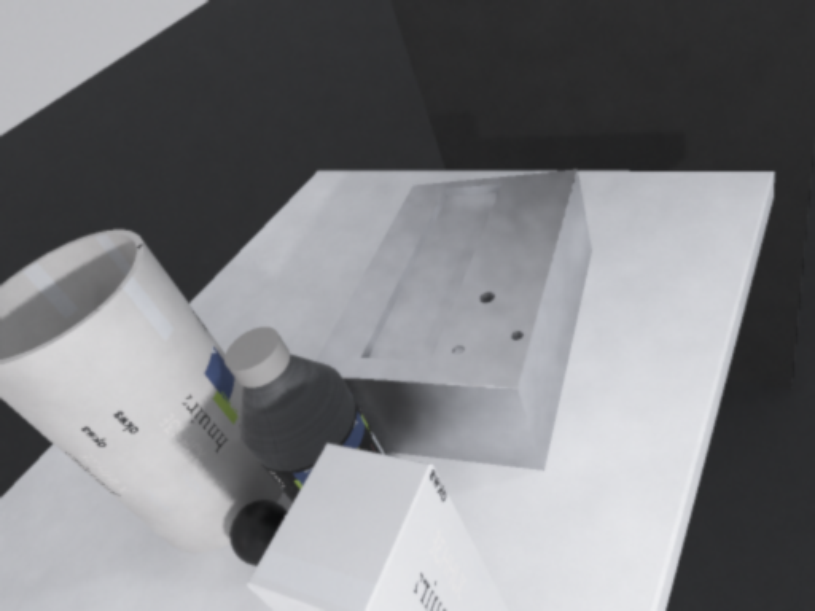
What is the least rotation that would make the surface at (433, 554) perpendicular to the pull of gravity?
90°
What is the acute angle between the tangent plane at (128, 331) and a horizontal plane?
90°
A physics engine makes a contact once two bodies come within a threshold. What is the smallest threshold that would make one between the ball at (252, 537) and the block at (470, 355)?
64 millimetres
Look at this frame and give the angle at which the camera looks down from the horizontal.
38°
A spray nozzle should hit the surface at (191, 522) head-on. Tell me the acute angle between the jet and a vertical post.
90°
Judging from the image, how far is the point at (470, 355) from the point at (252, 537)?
171 millimetres
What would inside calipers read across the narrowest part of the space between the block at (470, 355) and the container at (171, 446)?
47 millimetres
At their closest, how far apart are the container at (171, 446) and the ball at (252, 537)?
6 millimetres
